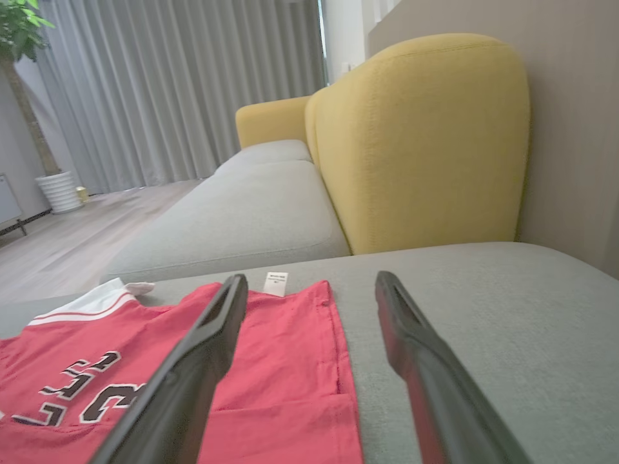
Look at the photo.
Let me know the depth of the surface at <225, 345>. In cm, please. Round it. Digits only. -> 8
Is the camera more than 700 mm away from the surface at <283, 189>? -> Yep.
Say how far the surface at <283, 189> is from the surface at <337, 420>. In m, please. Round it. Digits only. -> 0.85
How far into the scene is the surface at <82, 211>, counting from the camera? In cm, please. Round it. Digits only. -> 308
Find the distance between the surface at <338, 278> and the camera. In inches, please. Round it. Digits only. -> 17
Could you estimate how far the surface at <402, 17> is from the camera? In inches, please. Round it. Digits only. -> 46
